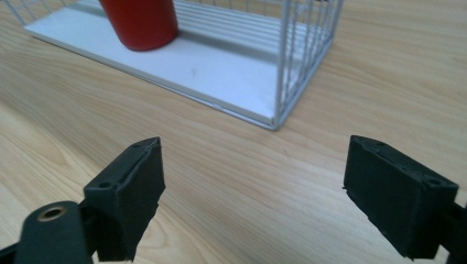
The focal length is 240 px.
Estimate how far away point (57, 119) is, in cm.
23.6
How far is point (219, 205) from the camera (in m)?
0.169
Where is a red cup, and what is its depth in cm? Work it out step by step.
Position in the image: (141, 22)
Edge pixels: (112, 25), (177, 25)
Span in pixels = 177 - 112 = 65 px
Actual span ≈ 7.0 cm
Depth = focal length × actual span / span in pixels = 240 × 7.0 / 65 = 25.8 cm
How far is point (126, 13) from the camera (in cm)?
24.3
